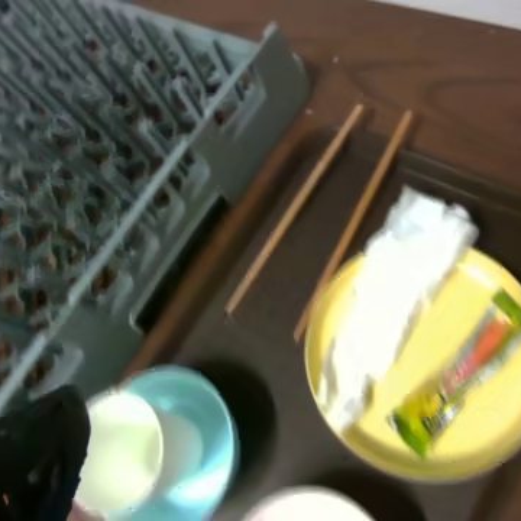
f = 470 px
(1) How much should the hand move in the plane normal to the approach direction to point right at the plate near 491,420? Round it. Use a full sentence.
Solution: To center the plate near 491,420 on the tool axis, the gripper moves 13 centimetres to the right and 18 centimetres down.
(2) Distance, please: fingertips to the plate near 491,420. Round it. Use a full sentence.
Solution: The separation between the fingertips and the plate near 491,420 measures 30 centimetres.
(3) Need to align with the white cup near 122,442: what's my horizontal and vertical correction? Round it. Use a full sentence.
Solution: In the plane perpendicular to the gripper's axis, the tool must move to align with the white cup near 122,442 by 13 centimetres to the left and 17 centimetres down.
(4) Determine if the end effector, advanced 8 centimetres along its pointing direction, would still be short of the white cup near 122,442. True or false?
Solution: true
